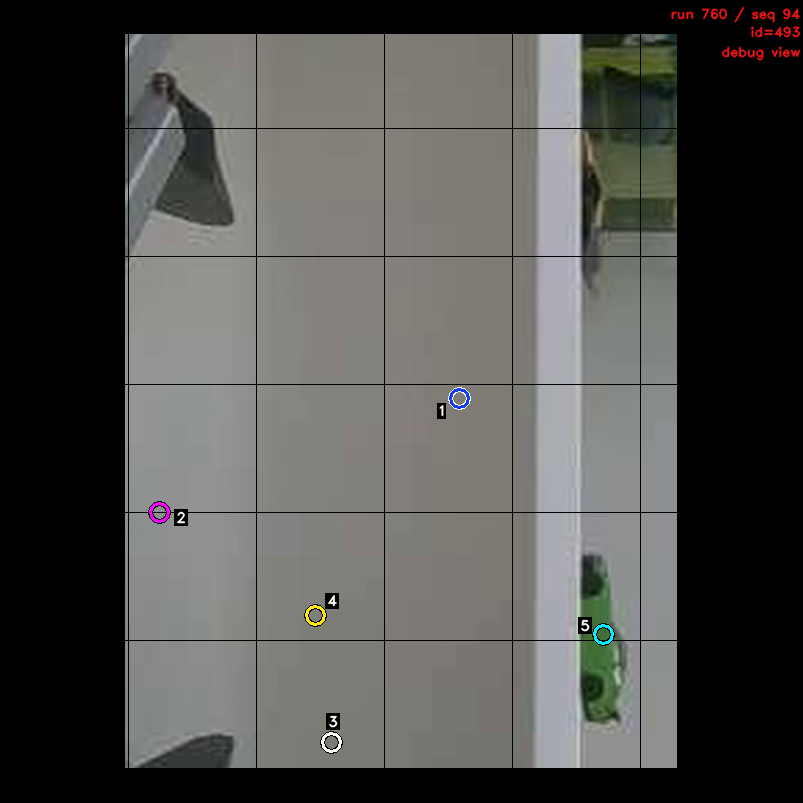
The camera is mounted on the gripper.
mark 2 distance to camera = 71.5 centimetres.
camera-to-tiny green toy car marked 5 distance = 52.1 centimetres.
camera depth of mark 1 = 69.7 centimetres.
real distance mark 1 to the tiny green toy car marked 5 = 21.8 centimetres.
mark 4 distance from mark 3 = 7.9 centimetres.
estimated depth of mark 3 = 67.9 centimetres.
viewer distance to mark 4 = 69.1 centimetres.
